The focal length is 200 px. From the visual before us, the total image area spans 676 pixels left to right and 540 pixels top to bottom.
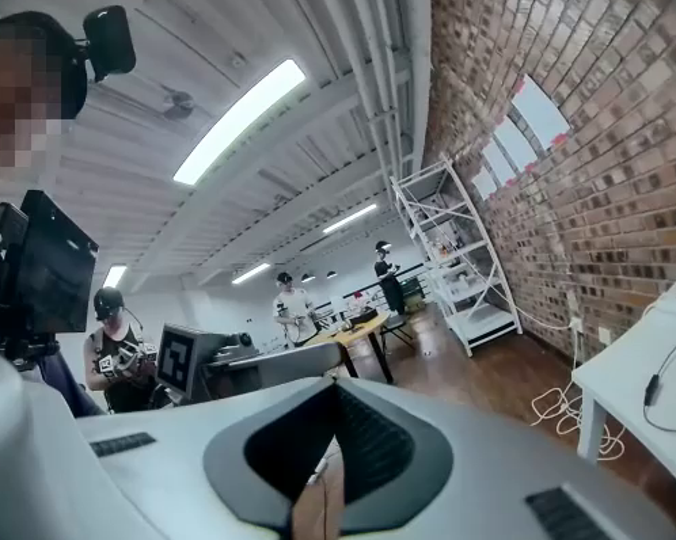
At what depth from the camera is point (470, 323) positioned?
204.3 centimetres

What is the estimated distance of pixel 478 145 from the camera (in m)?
1.167

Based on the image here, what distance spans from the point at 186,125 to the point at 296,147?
128.0 centimetres

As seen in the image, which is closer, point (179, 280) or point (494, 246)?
point (494, 246)

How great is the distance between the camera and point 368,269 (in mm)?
4322

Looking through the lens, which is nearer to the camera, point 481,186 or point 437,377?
point 481,186

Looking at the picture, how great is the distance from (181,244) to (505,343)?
4.718 meters

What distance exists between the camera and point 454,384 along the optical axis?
145.8cm

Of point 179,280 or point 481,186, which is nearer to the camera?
point 481,186

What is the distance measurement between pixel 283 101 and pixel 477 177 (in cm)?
186.2

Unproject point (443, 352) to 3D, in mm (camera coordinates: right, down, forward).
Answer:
(1193, 930, 2081)

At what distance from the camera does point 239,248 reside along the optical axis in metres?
3.793

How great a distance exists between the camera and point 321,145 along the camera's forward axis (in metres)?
2.431

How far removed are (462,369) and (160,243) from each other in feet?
13.171

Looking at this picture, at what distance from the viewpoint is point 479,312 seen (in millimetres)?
2175

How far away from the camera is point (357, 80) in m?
1.254

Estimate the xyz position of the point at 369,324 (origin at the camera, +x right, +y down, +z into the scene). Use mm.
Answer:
(293, 504, 1826)

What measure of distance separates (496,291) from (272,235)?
11.487ft

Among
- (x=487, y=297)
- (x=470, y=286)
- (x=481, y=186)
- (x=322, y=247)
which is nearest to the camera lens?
(x=481, y=186)

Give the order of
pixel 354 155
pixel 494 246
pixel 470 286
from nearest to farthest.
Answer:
1. pixel 494 246
2. pixel 470 286
3. pixel 354 155

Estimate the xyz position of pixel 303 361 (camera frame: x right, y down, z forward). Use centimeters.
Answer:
(-2.9, 7.8, 16.5)

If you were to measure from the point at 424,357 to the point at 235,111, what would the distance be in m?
2.806

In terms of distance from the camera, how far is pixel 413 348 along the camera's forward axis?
2527 millimetres
